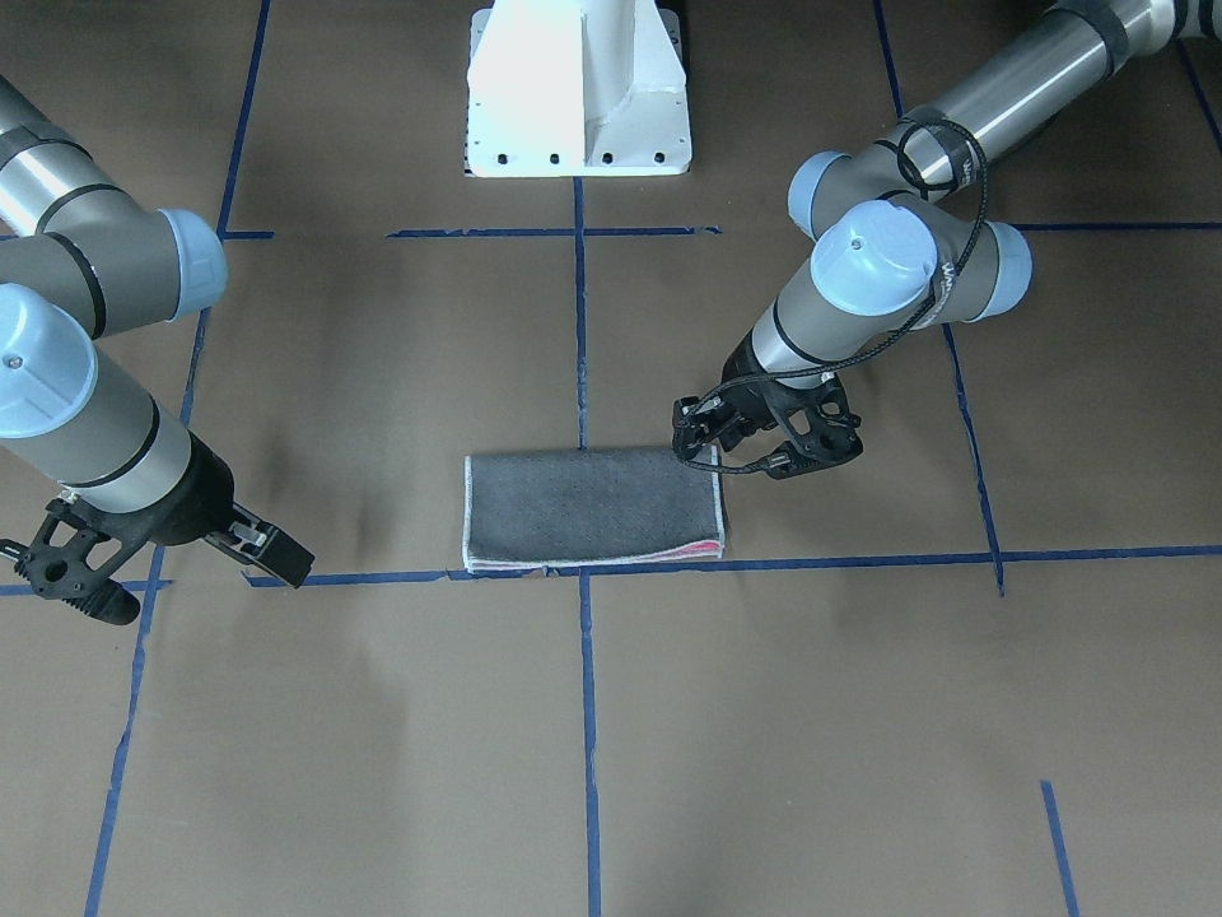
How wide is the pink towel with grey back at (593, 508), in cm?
11.4
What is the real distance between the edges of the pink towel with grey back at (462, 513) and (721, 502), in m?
0.249
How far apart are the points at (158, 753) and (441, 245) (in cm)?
57.3
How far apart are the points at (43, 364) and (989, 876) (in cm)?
77.2
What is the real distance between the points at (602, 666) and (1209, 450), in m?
0.673
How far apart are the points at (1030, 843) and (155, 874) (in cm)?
72.7
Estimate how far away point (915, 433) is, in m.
0.912
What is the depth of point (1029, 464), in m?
0.899
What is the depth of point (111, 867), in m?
0.721
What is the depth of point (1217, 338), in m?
0.972
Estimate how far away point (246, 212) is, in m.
0.982
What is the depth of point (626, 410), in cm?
90.4
